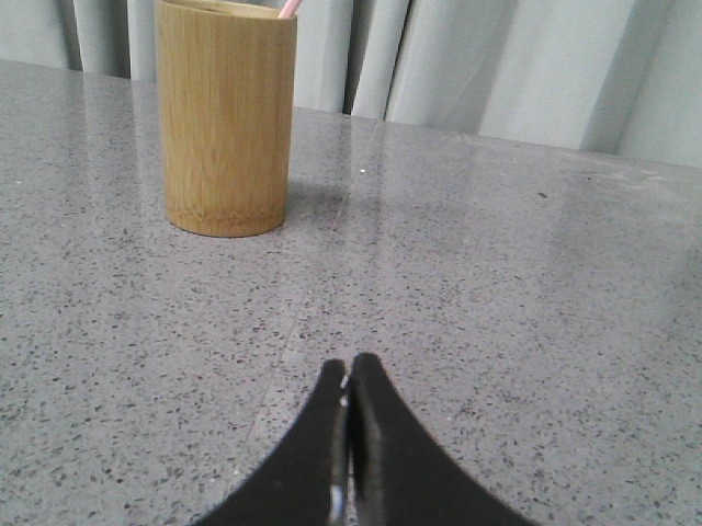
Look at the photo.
Q1. Is the spot at pixel (607, 238) at less than 640 mm from the camera?
A1. Yes

Q2. Is the spot at pixel (37, 157) at less than 200 mm from the camera?
A2. No

Q3. Is the spot at pixel (411, 505) at less than 130 mm from the camera?
A3. Yes

Q4. Is the spot at pixel (358, 50) at less than 500 mm from the camera?
A4. No

Q5. Is the spot at pixel (298, 112) at less than 300 mm from the camera?
A5. No

Q6. Is the spot at pixel (564, 449) at less than 520 mm from the camera?
A6. Yes

Q7. What is the distance between the camera and the spot at pixel (102, 432)?
A7. Approximately 193 mm

